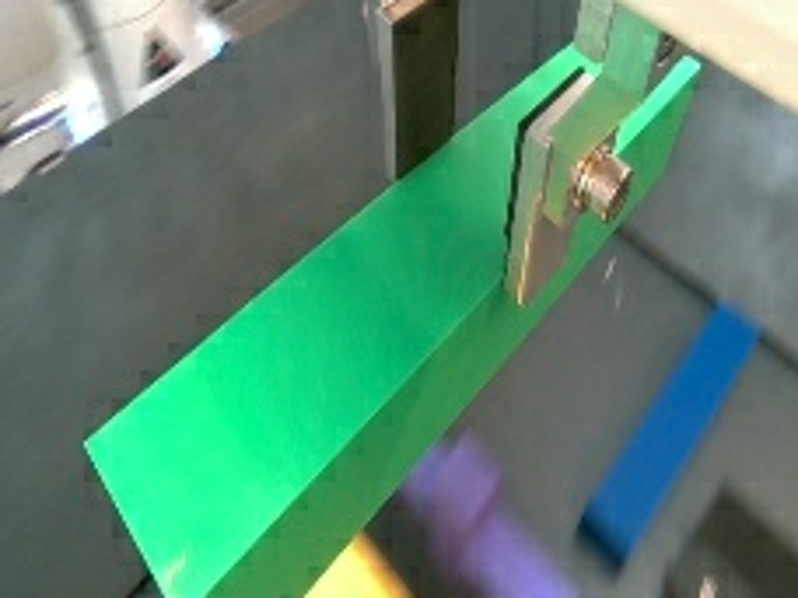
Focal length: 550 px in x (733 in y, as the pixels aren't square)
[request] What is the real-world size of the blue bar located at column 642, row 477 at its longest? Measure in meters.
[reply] ~0.197 m
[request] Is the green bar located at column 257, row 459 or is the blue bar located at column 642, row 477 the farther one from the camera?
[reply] the blue bar
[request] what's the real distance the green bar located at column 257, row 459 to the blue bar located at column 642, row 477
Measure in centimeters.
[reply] ~32.6 cm
